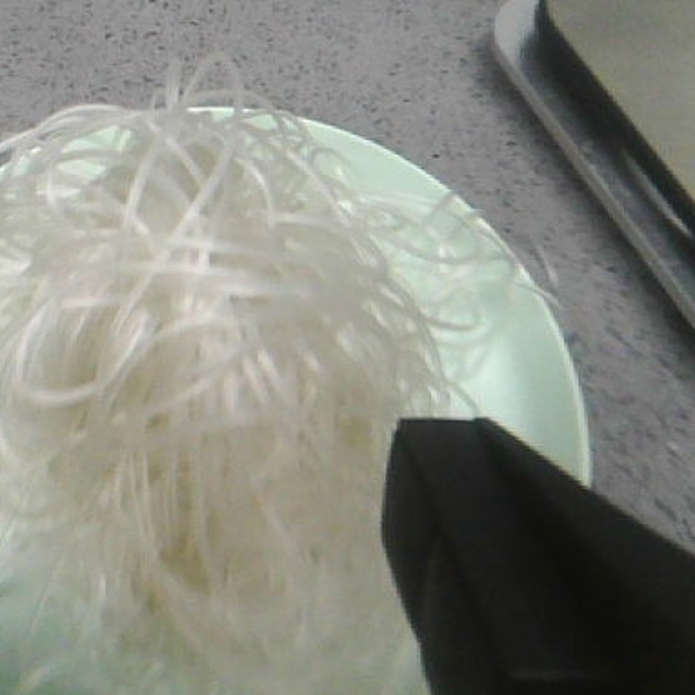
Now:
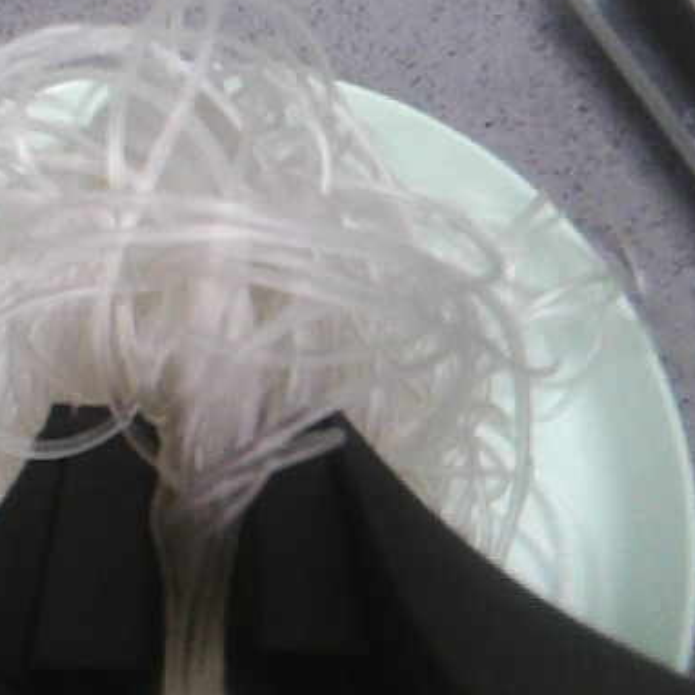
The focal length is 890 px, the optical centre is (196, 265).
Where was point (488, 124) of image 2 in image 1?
[435, 156]
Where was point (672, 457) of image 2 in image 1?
[564, 400]
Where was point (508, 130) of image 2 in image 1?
[451, 159]
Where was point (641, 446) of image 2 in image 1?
[542, 394]
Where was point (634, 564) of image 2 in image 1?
hidden
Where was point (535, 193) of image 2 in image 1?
[464, 205]
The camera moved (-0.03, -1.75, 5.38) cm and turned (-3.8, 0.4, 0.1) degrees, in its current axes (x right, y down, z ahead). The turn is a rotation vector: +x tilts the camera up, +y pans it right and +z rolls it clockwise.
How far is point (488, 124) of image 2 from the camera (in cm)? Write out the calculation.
Match in image 1: (435, 156)
Lens distortion: small
Corrected for the turn = (435, 156) rotated by (3.8, -0.4, -0.1) degrees = (431, 95)
Parallax in x = 431 − 488 = -57 px
Pixels from centre = 431 − 196 = 235 px
Depth = (focal length × move right − pixels from centre × move ahead) ÷ parallax = (890 × (-0.03) − 235 × 5.38) ÷ (-57) = (-26.7 − 1264.3) ÷ (-57) = -1291 ÷ (-57) = 22.6 cm
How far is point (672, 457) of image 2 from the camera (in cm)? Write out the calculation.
Match in image 1: (564, 400)
Lens distortion: small
Corrected for the turn = (564, 400) rotated by (3.8, -0.4, -0.1) degrees = (554, 339)
Parallax in x = 554 − 672 = -118 px
Pixels from centre = 554 − 196 = 358 px
Depth = (focal length × move right − pixels from centre × move ahead) ÷ parallax = (890 × (-0.03) − 358 × 5.38) ÷ (-118) = (-26.7 − 1926.04) ÷ (-118) = -1952.74 ÷ (-118) = 16.5 cm
